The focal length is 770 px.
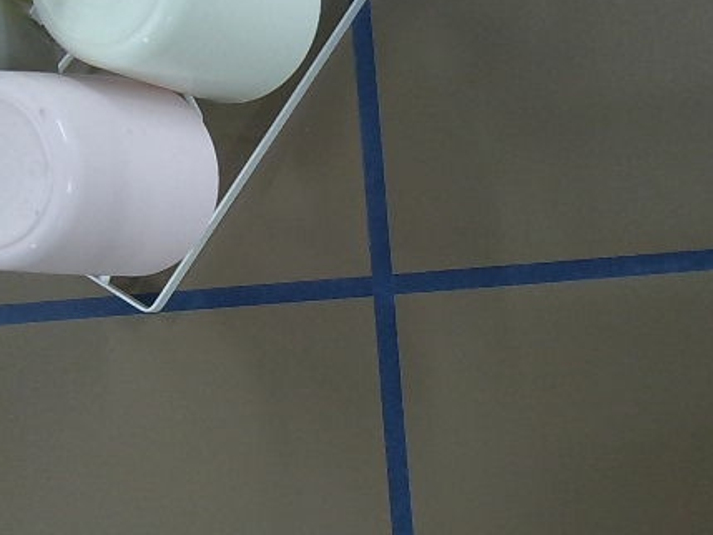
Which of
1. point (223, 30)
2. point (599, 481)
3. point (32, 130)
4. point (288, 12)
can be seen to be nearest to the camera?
point (32, 130)

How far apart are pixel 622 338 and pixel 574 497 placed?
3.08 inches

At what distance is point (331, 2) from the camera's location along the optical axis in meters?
0.38

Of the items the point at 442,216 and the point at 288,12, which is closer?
the point at 288,12

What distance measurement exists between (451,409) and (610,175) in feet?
0.45

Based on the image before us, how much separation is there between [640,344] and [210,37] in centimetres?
24.6

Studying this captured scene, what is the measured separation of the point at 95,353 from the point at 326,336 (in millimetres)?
113

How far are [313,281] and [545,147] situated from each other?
0.424ft

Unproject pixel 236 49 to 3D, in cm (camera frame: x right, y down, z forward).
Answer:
(-4.0, -7.2, 25.6)

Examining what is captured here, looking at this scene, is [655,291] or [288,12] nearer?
[288,12]

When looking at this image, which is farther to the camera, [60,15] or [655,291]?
[655,291]

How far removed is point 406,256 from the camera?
1.228 ft

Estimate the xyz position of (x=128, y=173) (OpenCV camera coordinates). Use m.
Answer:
(-0.070, -0.029, 0.237)

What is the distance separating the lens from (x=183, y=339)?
37.1cm

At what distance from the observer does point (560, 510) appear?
1.196ft

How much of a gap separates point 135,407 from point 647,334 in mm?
247

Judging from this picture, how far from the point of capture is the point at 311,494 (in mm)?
365

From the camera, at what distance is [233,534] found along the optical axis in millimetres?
364

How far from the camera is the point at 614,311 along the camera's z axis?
0.37m

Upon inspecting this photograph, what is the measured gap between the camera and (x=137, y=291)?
0.37 meters

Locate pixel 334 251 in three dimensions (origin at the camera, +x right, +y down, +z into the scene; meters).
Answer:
(-0.011, -0.008, 0.374)

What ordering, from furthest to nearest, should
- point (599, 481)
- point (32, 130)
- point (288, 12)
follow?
point (599, 481)
point (288, 12)
point (32, 130)

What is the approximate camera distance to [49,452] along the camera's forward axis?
367 millimetres
